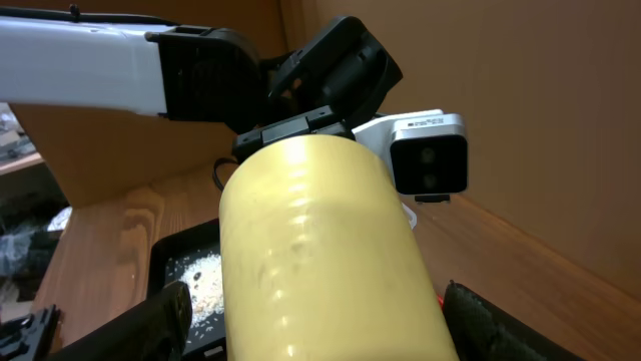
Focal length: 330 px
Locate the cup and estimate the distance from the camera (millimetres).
(310, 250), 79 mm
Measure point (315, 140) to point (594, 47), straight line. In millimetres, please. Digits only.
392
